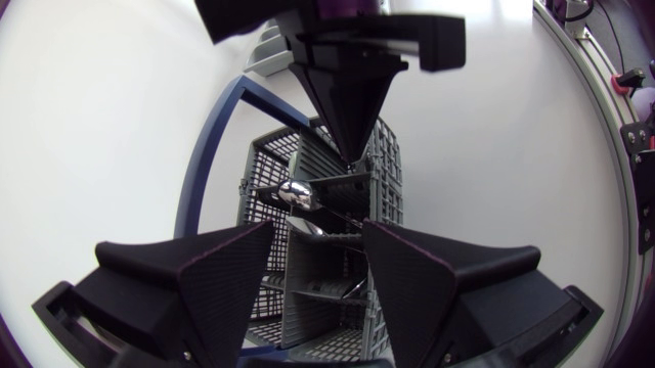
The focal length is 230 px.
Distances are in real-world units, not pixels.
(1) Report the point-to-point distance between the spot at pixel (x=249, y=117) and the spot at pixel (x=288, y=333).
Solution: 0.458 m
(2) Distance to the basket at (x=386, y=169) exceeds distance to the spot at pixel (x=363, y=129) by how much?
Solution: 0.048 m
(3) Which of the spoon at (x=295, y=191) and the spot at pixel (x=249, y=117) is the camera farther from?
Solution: the spot at pixel (x=249, y=117)
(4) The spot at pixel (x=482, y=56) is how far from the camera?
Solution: 0.260 m
